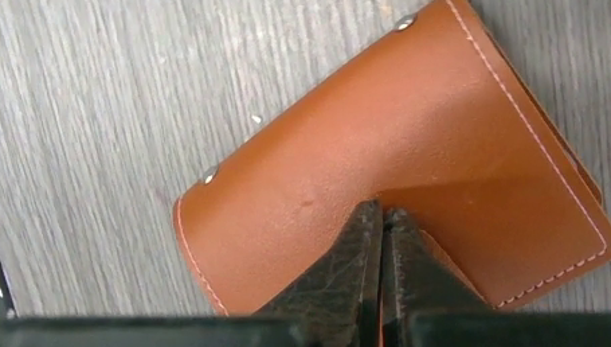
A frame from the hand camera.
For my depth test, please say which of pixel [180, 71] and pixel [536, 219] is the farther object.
Pixel [180, 71]
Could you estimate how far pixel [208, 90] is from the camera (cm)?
18.1 cm
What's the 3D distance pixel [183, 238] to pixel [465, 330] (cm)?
14.0 cm
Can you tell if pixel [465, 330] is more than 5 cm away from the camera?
No
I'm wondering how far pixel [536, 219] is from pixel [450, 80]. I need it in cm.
4.0 cm
